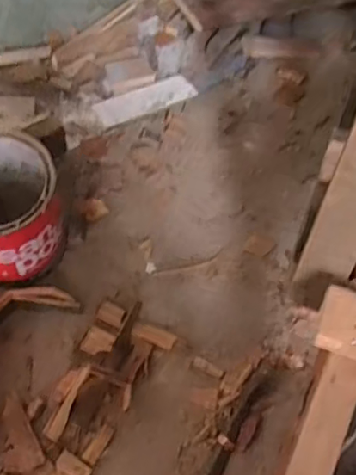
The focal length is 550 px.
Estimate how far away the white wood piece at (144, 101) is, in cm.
96.0
